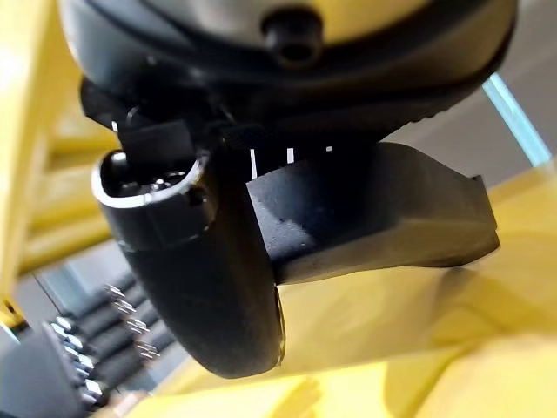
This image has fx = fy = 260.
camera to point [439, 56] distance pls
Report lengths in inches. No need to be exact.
About 2 inches from the camera.
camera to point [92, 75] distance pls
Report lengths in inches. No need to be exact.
About 2 inches from the camera.
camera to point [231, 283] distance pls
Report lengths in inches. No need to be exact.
About 3 inches from the camera.
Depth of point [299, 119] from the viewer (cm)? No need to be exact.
Point [299, 119] sits about 6 centimeters away.
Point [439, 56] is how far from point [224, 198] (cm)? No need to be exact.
Straight line: 5 centimeters.
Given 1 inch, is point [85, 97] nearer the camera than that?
no
